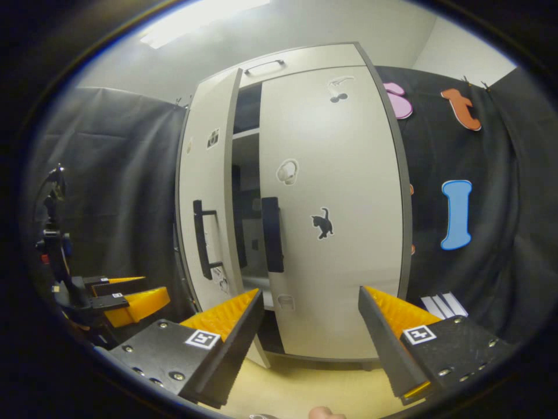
The cabinet seen at <330, 233> is at a depth of 29.2 cm.
Straight-line distance, pixel <284, 114> to the cabinet seen at <330, 233>: 27.8 cm.
Comparing how far pixel <423, 283> and pixel <301, 92> are from the camera, the nearer is pixel <301, 92>.
